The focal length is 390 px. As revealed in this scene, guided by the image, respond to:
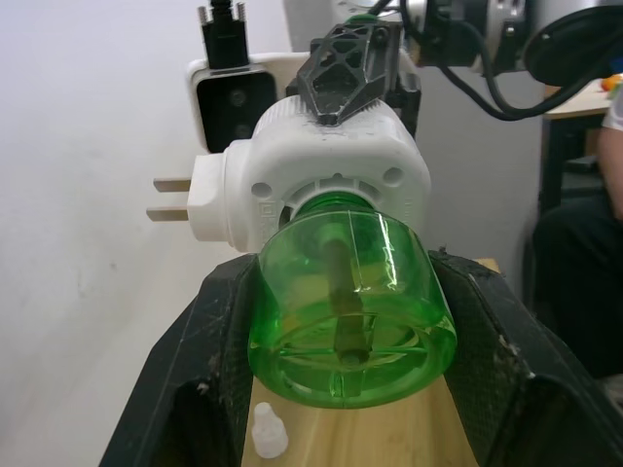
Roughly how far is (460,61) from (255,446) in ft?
1.02

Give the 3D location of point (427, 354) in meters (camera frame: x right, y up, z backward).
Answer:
(0.024, -0.024, -0.076)

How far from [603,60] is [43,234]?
33.7cm

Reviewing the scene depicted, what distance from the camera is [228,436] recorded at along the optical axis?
0.207 ft

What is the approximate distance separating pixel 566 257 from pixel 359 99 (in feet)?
3.15

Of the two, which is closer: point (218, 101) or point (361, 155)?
point (361, 155)

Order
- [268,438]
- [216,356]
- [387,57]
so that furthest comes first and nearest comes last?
[268,438] > [387,57] > [216,356]

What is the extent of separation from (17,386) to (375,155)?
20.8cm

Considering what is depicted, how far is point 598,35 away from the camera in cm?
21.7

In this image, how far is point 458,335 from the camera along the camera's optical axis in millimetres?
77

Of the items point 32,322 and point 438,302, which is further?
point 32,322

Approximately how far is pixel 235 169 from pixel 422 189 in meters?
0.05

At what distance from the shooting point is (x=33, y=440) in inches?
7.56

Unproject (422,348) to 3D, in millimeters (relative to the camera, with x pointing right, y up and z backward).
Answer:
(22, -23, -75)

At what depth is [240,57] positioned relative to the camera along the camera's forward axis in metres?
0.18

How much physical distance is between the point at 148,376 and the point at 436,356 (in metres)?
0.05

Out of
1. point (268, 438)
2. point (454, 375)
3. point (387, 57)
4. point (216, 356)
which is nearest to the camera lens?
point (216, 356)

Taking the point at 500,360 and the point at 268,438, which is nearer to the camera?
the point at 500,360

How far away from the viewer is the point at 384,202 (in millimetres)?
109

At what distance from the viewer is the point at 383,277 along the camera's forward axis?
0.08 metres

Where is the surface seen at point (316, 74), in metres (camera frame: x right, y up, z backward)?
(0.002, 0.046, -0.112)

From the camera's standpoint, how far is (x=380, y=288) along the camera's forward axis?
0.241 feet

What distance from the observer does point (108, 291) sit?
0.810 feet
